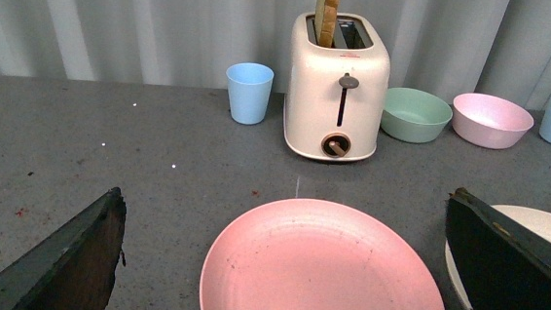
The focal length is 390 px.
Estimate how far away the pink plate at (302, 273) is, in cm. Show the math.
Actual size ≈ 22.5 cm
Opposite edges: (202, 273), (429, 273)
Apparent size = 429 - 202 = 227 px
Depth = focal length * actual size / apparent size = 390 * 22.5 / 227 = 38.7 cm
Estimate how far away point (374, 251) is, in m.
0.42
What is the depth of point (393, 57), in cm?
69.6
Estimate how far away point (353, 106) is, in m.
0.51
